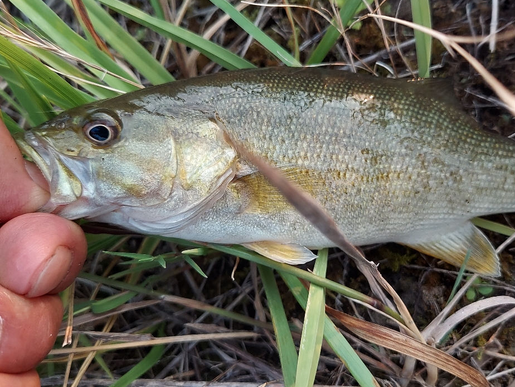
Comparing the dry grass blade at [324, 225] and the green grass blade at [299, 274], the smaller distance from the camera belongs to the dry grass blade.
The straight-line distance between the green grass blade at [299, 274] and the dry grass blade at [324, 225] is 4.7 cm.
